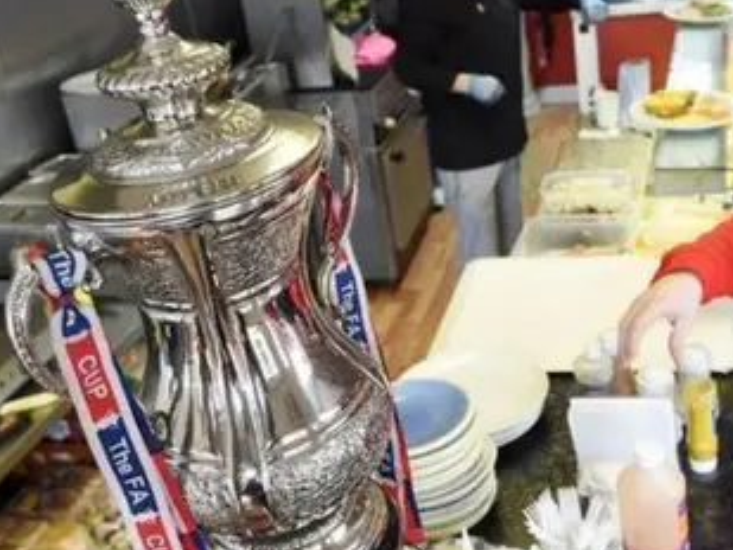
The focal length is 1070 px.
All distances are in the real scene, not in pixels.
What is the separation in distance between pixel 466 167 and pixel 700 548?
2.60 meters

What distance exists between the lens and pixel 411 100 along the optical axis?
4823 mm

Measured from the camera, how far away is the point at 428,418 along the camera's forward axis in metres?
1.44

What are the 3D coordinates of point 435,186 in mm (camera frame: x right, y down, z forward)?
(345, -444, 5352)

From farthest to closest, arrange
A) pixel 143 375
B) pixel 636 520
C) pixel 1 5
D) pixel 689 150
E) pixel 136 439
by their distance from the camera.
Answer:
pixel 1 5 > pixel 689 150 > pixel 636 520 > pixel 143 375 > pixel 136 439

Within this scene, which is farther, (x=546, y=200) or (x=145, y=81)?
(x=546, y=200)

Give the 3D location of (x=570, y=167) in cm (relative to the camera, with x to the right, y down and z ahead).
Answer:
(52, -27, 271)

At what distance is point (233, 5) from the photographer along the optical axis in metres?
4.92

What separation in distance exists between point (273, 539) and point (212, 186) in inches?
13.8

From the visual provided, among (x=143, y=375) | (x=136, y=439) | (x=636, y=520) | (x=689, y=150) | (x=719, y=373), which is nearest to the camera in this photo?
(x=136, y=439)

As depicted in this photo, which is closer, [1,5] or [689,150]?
[689,150]

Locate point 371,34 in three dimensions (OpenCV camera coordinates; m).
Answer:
(0.02, -1.05, 4.70)

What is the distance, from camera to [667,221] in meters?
2.34

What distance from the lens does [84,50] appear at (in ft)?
12.6

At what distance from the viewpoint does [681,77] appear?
3332mm

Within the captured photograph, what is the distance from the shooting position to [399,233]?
15.5 ft

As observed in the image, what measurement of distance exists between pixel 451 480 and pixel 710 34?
9.49 feet

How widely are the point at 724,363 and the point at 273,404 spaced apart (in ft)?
3.38

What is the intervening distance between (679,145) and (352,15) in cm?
212

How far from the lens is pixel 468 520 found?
141 cm

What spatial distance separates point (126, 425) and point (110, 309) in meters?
1.78

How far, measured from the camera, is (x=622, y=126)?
2932mm

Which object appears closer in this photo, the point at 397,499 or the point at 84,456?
the point at 397,499
